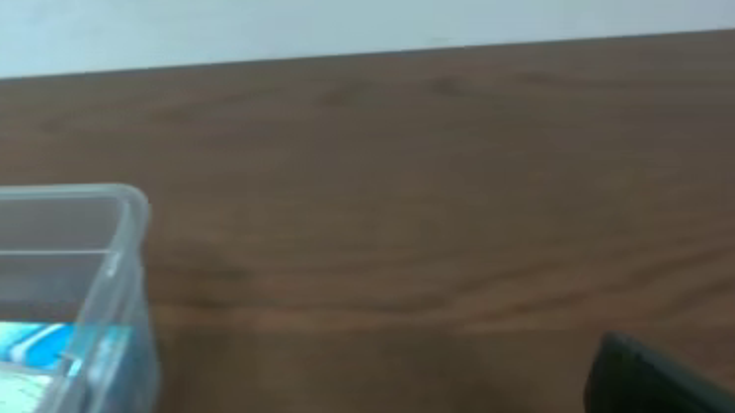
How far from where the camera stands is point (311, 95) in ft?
1.790

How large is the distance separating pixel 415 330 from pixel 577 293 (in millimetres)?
88

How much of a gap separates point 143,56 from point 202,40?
0.202 ft

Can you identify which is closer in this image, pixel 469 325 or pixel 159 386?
pixel 159 386

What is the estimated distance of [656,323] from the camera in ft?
1.108

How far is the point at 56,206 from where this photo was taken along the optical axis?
27.0cm

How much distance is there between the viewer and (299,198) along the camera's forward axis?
424mm

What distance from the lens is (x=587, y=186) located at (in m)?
0.430

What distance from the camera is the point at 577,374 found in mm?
313

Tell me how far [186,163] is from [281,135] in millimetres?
77

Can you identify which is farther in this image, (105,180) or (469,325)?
(105,180)

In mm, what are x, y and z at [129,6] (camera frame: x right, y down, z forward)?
(-218, -183, 552)

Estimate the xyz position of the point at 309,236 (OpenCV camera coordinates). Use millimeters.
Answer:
(-37, 18, 393)

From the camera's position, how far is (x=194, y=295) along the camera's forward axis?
35.2 cm

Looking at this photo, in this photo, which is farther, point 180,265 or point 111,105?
point 111,105

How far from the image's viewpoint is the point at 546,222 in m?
0.402

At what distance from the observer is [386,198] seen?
423 mm

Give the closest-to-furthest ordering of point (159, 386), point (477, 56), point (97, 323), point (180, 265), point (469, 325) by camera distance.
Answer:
1. point (97, 323)
2. point (159, 386)
3. point (469, 325)
4. point (180, 265)
5. point (477, 56)

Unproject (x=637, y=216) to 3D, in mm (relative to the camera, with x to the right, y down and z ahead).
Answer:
(155, 4, 405)

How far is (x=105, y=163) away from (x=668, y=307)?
0.373 m

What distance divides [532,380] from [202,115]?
1.097ft

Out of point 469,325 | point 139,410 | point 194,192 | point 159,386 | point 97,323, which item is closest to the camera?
point 97,323

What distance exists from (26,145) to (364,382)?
13.98 inches
